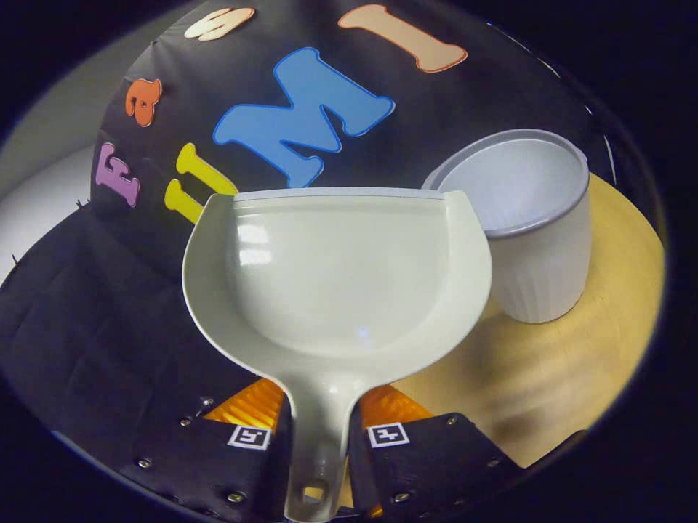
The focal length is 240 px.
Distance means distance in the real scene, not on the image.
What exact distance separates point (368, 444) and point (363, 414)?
25 millimetres

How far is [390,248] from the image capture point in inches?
6.82

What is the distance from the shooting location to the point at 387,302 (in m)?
0.159

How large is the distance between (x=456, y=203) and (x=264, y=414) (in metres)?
0.196

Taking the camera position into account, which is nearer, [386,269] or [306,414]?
[306,414]

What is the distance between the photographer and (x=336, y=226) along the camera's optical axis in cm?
17.7

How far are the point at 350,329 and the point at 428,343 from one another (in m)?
0.052

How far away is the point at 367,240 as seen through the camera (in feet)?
0.574

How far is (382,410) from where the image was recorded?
88 millimetres

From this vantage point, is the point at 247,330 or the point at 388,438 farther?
the point at 247,330

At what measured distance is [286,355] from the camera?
0.448 ft

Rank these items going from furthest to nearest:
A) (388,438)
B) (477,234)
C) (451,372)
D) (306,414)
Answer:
(451,372), (477,234), (306,414), (388,438)

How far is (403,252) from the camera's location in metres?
0.172

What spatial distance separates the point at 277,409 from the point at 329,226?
0.460 feet

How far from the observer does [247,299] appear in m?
0.159

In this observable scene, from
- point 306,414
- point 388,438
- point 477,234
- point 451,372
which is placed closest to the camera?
point 388,438

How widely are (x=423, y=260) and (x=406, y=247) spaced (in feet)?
0.054

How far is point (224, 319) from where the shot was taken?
0.139 meters

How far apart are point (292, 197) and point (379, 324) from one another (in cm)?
12.5

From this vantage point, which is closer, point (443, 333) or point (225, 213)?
point (443, 333)

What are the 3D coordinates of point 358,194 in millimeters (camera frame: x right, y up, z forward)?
(8, 59, 180)

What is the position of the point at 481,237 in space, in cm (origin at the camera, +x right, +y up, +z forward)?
(8.8, 2.0, 14.1)

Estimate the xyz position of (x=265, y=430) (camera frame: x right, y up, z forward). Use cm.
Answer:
(-2.8, -7.0, 6.3)
